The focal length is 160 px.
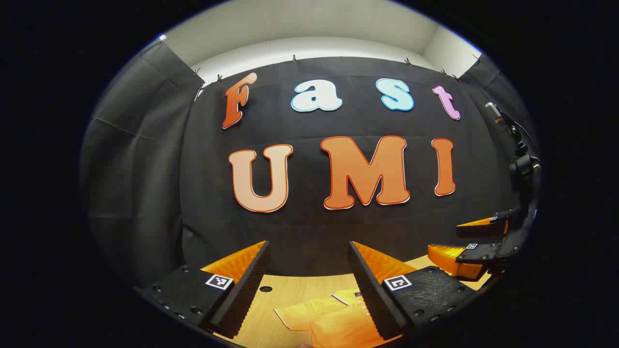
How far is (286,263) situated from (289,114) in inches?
30.58

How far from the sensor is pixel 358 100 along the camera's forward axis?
61.9cm

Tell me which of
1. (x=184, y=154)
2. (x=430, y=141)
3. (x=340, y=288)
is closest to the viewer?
(x=340, y=288)

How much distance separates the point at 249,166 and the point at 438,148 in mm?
891

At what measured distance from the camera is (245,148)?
0.657 m

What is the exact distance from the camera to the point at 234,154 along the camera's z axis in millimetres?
651

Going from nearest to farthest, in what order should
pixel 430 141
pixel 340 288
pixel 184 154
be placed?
pixel 340 288, pixel 430 141, pixel 184 154

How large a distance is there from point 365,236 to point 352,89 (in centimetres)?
77.9

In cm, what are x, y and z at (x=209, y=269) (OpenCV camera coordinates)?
(-7.3, 7.8, 7.6)

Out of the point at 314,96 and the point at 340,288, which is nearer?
the point at 340,288

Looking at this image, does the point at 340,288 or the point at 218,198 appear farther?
the point at 218,198

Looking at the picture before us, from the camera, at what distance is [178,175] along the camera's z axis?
615mm

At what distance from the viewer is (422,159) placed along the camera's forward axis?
0.563 metres

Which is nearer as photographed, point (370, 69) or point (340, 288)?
point (340, 288)

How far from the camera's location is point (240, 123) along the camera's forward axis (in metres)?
0.673

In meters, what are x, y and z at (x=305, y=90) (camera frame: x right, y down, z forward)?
(-0.018, -0.477, 0.649)

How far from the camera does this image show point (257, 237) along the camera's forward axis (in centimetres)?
62.4

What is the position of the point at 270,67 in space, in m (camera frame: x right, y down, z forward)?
(-0.226, -0.727, 0.677)

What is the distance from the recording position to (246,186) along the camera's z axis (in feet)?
2.101

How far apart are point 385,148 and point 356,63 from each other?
598 mm

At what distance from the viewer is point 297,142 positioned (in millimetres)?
627

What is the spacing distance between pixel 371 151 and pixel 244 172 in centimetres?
55.6

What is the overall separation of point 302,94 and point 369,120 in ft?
1.123
